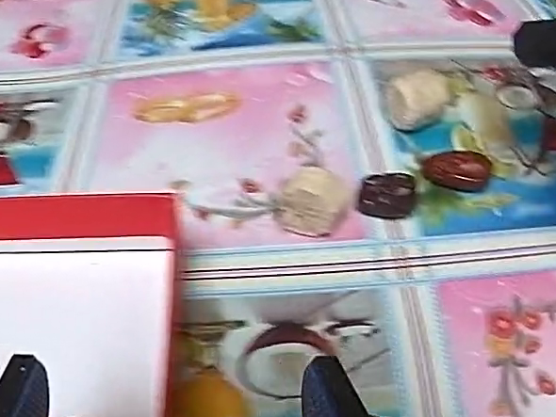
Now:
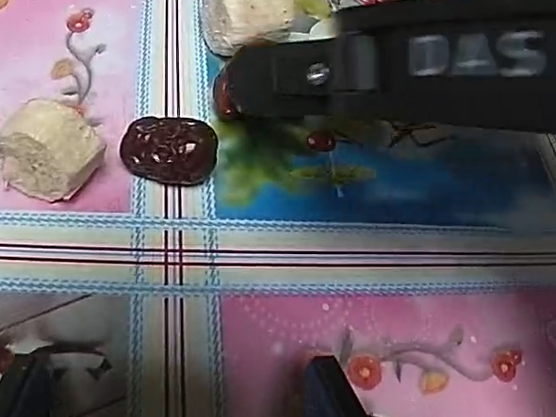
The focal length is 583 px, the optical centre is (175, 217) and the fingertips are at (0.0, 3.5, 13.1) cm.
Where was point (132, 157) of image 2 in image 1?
[366, 201]
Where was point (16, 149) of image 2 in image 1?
[295, 201]
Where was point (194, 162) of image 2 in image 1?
[408, 200]
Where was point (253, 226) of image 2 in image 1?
[447, 239]
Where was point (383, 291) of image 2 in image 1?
[535, 270]
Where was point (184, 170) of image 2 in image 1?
[403, 206]
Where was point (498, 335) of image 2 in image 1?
out of view
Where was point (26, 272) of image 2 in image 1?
[310, 281]
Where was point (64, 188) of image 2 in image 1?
[327, 225]
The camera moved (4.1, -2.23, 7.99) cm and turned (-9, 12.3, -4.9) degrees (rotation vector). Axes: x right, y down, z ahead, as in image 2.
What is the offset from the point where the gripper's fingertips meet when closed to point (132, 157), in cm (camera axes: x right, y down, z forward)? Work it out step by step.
In image 1: (366, 201)
Lens distortion: too large to triangulate
Depth ≈ 15.6 cm
Right of the camera = (x − centre x) × depth ÷ focal length = (132 − 175) × 15.6 ÷ 583 = -1.2 cm
Down from the camera = (y − centre y) × depth ÷ focal length = (157 − 217) × 15.6 ÷ 583 = -1.6 cm
From the fingertips = (right, down, depth) − fingertips = (-1.2, -1.6, 15.6) − (0.0, 3.5, 13.1) = (-1.2, -5.1, 2.5) cm
Between the fingers? no
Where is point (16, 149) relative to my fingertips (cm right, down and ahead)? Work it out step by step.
In image 1: (295, 201)
Lens distortion: small
With the camera's turn undone = (295, 201) rotated by (9, -12.3, 4.9) degrees = (174, 114)
Shift in x = 174 − 16 = 158 px
Pixels from centre = 174 − 175 = -1 px
Depth = (focal length × move right − pixels from centre × move ahead) ÷ shift = (583 × 4.1 − (-1) × 7.99) ÷ 158 = (2390.3 − (-7.99)) ÷ 158 = 2398.29 ÷ 158 = 15.2 cm
Right of the camera ≈ -4.3 cm
Down from the camera ≈ -1.8 cm
From the fingertips = (right, down, depth) − fingertips = (-4.3, -1.8, 15.2) − (0.0, 3.5, 13.1) = (-4.3, -5.3, 2.1) cm
Between the fingers? no
